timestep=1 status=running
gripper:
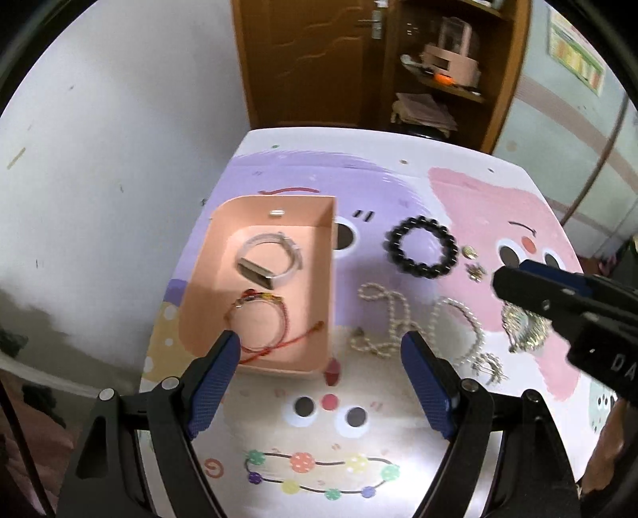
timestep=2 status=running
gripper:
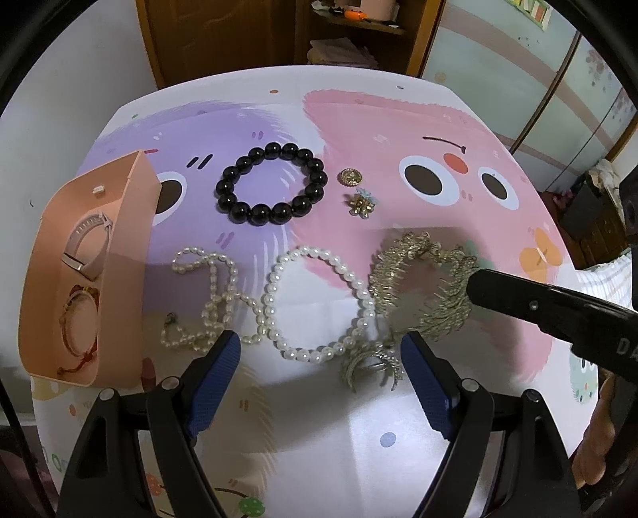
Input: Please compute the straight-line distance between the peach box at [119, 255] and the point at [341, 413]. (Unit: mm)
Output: 170
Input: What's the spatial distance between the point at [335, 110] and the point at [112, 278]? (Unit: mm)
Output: 282
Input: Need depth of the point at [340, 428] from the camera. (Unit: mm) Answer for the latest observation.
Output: 124
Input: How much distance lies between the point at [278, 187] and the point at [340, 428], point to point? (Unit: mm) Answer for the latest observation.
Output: 180
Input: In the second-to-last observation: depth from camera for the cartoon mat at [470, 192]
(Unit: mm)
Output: 336
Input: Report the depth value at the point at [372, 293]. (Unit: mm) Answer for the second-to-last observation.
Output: 241
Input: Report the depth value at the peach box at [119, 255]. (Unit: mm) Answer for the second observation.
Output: 119
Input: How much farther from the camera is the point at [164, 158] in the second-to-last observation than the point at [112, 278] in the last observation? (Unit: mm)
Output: 619
